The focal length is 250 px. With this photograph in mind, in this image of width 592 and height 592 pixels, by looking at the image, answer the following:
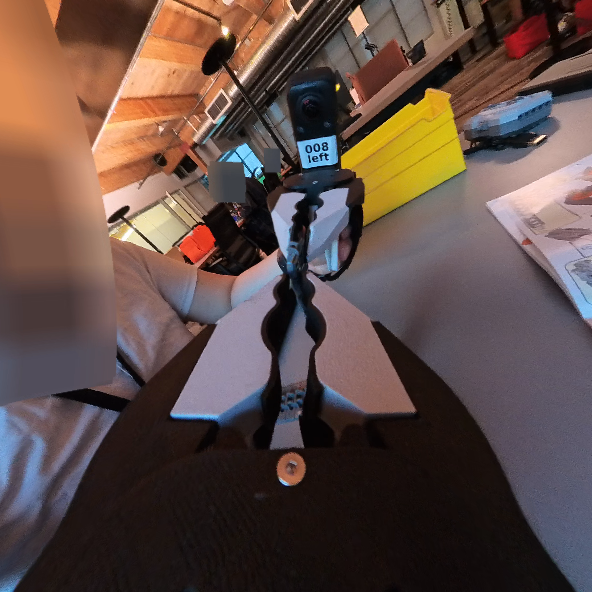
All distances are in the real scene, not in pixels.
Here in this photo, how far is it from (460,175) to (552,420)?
36.0 cm

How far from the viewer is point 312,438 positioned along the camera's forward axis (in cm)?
20.5

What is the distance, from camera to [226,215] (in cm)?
258.6

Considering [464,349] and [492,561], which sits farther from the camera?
[464,349]

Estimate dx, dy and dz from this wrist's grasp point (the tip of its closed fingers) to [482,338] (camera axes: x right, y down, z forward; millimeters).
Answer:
(134, 44, 24)

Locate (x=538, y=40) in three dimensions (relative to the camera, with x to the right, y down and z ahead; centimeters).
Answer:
(266.2, -280.4, 272.3)

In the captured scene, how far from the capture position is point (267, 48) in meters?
4.791

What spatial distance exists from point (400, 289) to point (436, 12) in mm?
7265

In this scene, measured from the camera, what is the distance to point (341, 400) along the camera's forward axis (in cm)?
6.8

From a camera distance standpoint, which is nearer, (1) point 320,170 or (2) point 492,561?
(2) point 492,561

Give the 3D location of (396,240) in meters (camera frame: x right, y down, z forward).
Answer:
(0.143, -0.079, 0.354)

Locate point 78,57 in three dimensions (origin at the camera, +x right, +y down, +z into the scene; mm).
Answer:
(-2342, -2571, 2677)

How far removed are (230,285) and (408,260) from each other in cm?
32.6

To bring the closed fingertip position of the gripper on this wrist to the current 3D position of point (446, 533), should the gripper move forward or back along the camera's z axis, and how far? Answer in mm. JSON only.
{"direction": "back", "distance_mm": 111}

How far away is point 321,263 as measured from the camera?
0.275 m

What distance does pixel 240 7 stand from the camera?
4251mm

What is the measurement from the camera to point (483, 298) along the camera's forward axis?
0.654ft

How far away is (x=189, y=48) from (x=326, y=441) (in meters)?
6.173

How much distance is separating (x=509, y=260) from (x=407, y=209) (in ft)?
0.724

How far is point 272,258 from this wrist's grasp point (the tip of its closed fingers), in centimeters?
28.2

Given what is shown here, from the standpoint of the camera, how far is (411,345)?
0.212 metres

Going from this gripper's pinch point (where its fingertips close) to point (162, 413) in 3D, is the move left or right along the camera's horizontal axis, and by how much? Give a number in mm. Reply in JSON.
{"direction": "left", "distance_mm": 33}

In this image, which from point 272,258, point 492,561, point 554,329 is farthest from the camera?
point 272,258

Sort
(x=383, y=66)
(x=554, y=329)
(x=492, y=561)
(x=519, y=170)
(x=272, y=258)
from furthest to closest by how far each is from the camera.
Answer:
(x=383, y=66)
(x=272, y=258)
(x=519, y=170)
(x=554, y=329)
(x=492, y=561)

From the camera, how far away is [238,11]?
4268 mm

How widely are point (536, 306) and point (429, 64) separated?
1546 mm

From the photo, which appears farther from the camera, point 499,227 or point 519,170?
point 519,170
